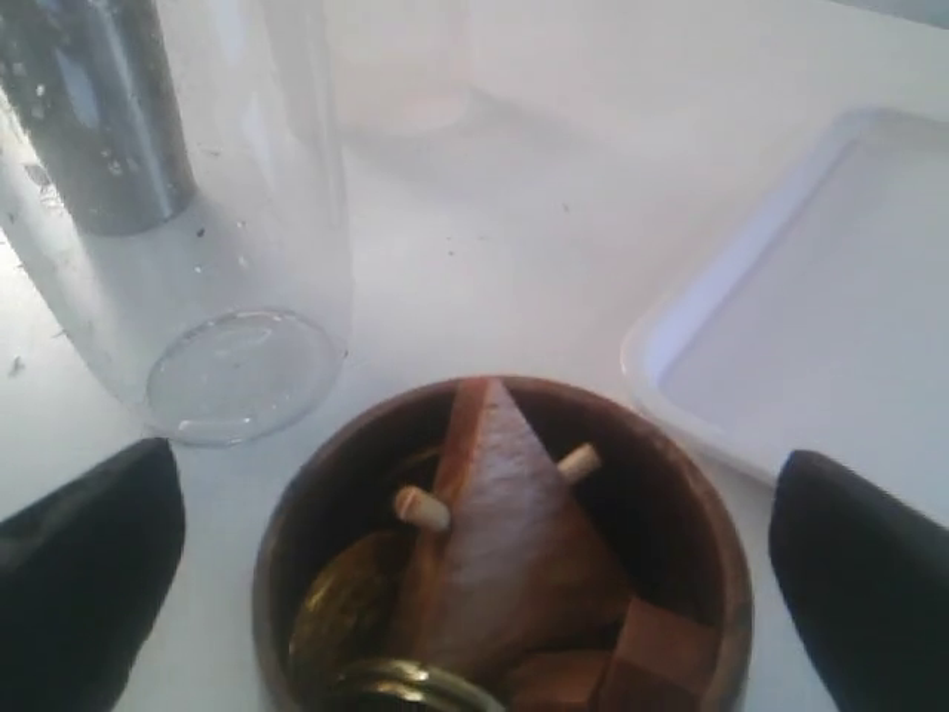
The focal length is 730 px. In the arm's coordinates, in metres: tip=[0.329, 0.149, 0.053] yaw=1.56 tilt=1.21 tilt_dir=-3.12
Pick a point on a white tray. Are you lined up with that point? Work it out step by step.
White tray: at (805, 340)
Where the gripper would land, going straight down: (492, 665)
Gap right in the picture ≈ 0.096 m
Gap up in the picture ≈ 0.094 m
Picture right, in the arm's axes = (cos(yaw), sin(yaw)) = (cos(1.56), sin(1.56)) = (0.011, 1.000)
Picture up, in the arm's axes = (-sin(yaw), cos(yaw)) = (-1.000, 0.011)
Move = gap right × picture right + gap up × picture up = 0.096 × (0.011, 1.000) + 0.094 × (-1.000, 0.011) = (-0.093, 0.097) m
Target = tip + move = (0.329, 0.149) + (-0.093, 0.097) = (0.236, 0.246) m
Length of the move = √((-0.093)² + 0.097²) = 0.134 m
Lined up (within 0.02 m)? 0.134 ≥ 0.02, so no
